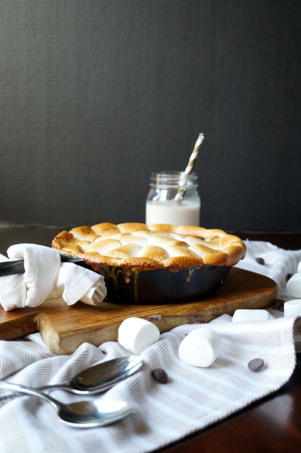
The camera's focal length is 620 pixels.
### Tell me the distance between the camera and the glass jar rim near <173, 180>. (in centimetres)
89.5

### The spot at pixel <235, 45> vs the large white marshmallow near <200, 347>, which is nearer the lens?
large white marshmallow near <200, 347>

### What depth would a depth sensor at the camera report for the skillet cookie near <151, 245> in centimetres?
65.0

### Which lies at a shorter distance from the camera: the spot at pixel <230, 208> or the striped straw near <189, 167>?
striped straw near <189, 167>

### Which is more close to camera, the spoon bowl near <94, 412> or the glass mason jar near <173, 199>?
spoon bowl

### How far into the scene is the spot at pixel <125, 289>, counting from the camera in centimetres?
62.7

